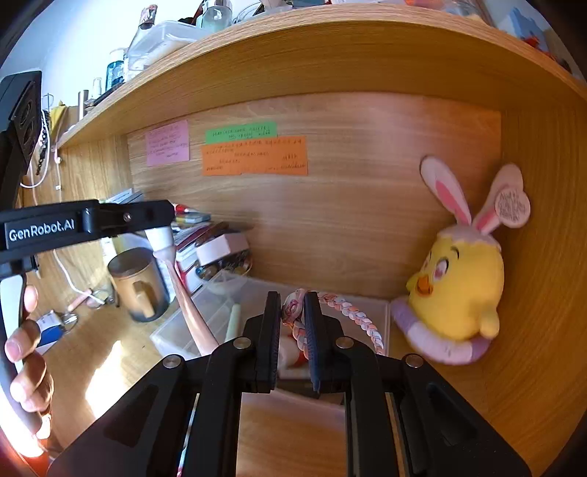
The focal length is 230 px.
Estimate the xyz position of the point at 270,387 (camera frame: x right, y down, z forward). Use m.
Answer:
(-0.006, 0.048, 0.064)

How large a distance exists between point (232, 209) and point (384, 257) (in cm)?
29.4

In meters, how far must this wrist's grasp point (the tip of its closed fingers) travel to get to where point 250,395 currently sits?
0.15

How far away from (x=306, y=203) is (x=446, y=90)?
0.28 m

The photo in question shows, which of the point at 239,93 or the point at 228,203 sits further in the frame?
the point at 228,203

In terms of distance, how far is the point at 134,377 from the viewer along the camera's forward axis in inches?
9.05

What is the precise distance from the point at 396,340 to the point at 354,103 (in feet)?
1.18

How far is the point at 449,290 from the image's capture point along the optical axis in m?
0.21

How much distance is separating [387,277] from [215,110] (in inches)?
17.07

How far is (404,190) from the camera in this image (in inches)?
12.12

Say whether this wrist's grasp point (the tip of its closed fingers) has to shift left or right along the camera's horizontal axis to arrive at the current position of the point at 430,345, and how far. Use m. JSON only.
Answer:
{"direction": "right", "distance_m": 0.156}

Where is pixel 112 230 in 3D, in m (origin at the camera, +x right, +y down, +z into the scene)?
(-0.097, -0.007, 0.096)

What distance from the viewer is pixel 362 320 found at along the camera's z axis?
0.13 m

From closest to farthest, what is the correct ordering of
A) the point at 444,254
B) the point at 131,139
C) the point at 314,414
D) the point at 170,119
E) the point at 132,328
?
the point at 314,414 < the point at 444,254 < the point at 132,328 < the point at 170,119 < the point at 131,139

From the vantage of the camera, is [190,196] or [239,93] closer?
[239,93]

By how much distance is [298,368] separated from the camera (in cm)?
22.7

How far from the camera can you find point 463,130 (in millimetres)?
230

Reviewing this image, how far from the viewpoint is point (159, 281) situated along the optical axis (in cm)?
35.4

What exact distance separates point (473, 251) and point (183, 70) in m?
0.34

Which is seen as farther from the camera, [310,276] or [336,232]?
[310,276]

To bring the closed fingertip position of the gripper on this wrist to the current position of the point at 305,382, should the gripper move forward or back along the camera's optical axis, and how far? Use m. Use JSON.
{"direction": "forward", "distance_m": 0.076}

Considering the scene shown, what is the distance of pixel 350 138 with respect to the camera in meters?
0.30

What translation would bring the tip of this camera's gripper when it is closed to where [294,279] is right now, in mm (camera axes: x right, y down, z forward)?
(8, 34, 310)

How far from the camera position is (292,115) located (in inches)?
12.35

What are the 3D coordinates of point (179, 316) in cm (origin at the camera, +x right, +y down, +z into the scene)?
(-14.4, 9.7, 26.2)

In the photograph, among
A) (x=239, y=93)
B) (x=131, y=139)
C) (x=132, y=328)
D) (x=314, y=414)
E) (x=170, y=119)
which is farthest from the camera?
(x=131, y=139)

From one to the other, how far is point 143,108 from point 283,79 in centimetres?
18.8
